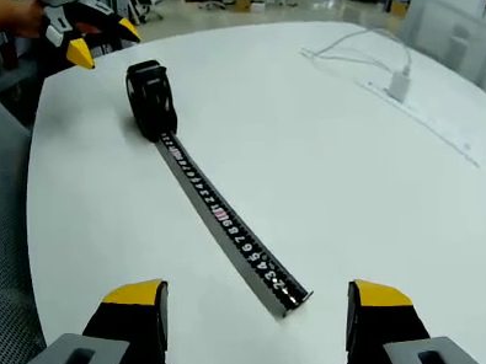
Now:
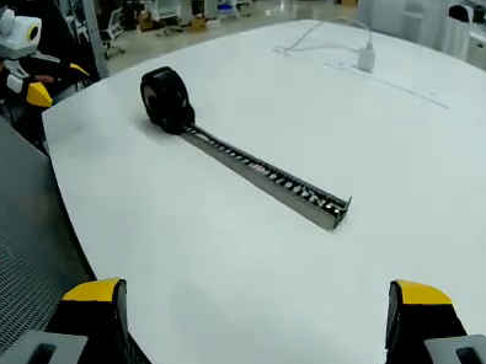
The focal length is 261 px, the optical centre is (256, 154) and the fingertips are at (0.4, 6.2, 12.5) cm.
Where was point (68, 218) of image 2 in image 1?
[24, 215]
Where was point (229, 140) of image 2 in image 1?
[202, 165]
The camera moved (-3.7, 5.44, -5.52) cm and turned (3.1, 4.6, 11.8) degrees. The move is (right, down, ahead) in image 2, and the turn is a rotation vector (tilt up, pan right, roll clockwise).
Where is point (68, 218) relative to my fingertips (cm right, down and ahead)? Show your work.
Match in image 1: (24, 215)
Lens distortion: too large to triangulate
Estimated depth ≈ 24.6 cm
Right of the camera ≈ -22.5 cm
Down from the camera ≈ 7.6 cm
Offset = (right, down, depth) - fingertips = (-22.5, 7.6, 24.6) - (0.4, 6.2, 12.5) = (-22.9, 1.4, 12.1) cm
Between the fingers? no
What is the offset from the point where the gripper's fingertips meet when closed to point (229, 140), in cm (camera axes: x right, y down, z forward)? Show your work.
Match in image 1: (202, 165)
Lens distortion: small
Without the rotation = (202, 165) rotated by (-3.1, -4.6, -11.8) degrees = (185, 193)
Parallax in y = 193 - 140 = 53 px
Pixels from centre = 193 - 154 = 39 px
Depth = (focal length × move down - pixels from centre × move ahead) / parallax = (261 × 5.44 - 39 × (-5.52)) / 53 = (1419.84 - (-215.28)) / 53 = 1635.12 / 53 = 30.9 cm
Right of the camera = (x - centre x) × depth / focal length = (229 - 256) × 30.9 / 261 = -3.2 cm
Down from the camera = (y - centre y) × depth / focal length = (140 - 154) × 30.9 / 261 = -1.7 cm
Offset = (right, down, depth) - fingertips = (-3.2, -1.7, 30.9) - (0.4, 6.2, 12.5) = (-3.6, -7.9, 18.4) cm
Between the fingers? no
